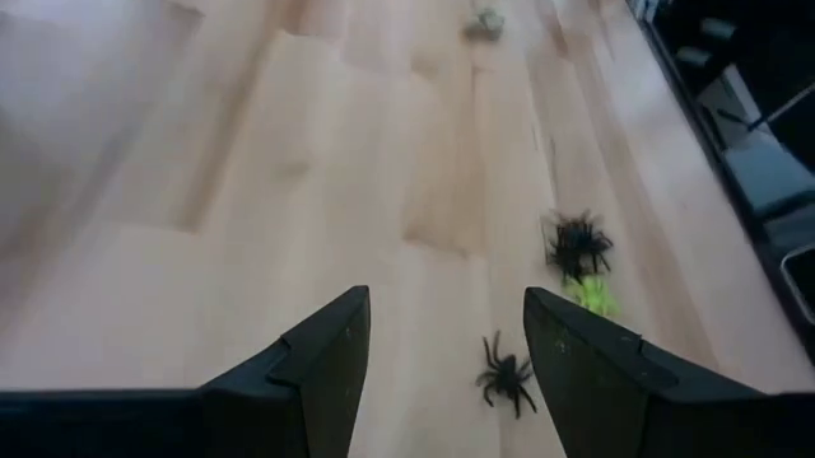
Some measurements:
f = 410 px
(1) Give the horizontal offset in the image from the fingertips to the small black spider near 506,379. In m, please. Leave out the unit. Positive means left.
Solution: -0.030
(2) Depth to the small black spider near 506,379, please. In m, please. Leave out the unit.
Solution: 0.174
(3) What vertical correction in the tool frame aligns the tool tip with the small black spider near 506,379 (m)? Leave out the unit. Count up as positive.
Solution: -0.062
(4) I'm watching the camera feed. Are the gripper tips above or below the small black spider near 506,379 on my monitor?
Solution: above
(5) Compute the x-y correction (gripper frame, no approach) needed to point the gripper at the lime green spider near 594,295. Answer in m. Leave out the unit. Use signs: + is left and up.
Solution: [-0.082, -0.046]
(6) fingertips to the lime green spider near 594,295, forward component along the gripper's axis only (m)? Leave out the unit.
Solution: 0.088
